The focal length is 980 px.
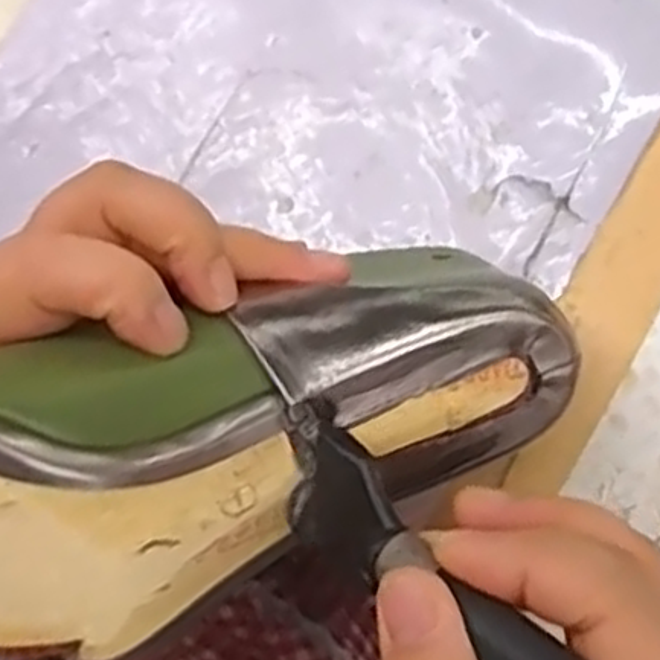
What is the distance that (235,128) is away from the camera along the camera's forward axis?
1.253 feet

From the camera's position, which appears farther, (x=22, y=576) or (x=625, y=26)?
(x=625, y=26)

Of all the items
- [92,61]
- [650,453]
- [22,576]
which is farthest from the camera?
[92,61]

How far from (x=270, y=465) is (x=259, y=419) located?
1.2cm

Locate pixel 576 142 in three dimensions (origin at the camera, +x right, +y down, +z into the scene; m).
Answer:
(0.091, -0.069, 0.353)

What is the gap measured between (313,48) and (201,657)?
0.225 metres

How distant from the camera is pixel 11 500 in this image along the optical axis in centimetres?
24.4

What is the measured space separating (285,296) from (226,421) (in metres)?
0.043

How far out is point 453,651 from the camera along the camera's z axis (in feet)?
0.736

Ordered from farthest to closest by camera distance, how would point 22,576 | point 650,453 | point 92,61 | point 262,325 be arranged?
point 92,61 → point 650,453 → point 262,325 → point 22,576

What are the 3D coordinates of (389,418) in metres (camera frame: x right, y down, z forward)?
(0.017, 0.024, 0.285)

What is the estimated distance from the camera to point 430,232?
1.209 ft

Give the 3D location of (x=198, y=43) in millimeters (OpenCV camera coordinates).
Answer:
(-51, -112, 386)

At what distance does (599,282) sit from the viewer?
0.349 meters

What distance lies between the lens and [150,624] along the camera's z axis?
0.267 m

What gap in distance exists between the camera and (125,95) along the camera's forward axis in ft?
1.277

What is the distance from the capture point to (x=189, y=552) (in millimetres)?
266

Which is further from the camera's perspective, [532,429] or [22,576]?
[532,429]

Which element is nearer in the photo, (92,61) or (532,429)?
(532,429)

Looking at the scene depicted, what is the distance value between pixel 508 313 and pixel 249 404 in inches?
3.01

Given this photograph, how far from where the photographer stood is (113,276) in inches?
10.13

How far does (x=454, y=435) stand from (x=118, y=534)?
0.310 feet

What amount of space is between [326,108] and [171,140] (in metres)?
0.060
